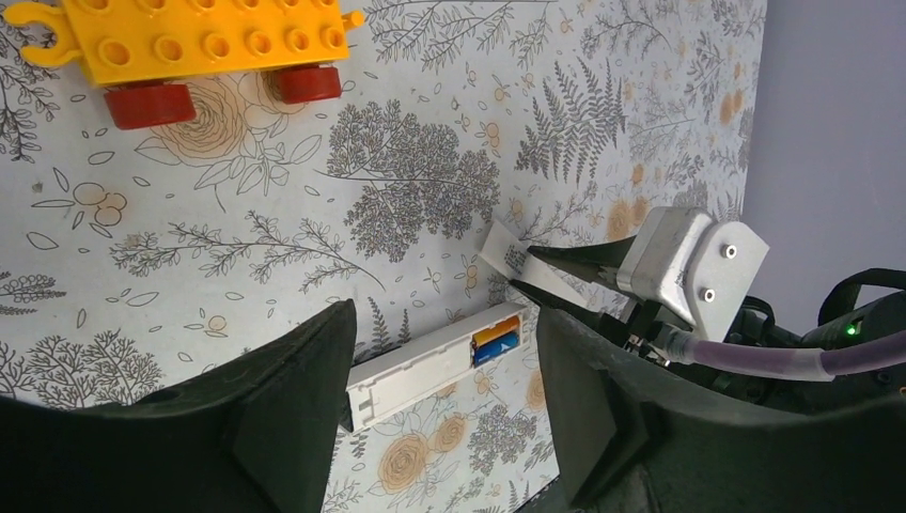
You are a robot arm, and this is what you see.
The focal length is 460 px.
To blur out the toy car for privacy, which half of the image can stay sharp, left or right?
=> right
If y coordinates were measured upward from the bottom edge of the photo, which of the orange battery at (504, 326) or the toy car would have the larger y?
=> the toy car
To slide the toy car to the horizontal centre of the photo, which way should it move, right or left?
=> right
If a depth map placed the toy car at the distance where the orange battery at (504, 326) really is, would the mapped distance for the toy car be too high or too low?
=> too high
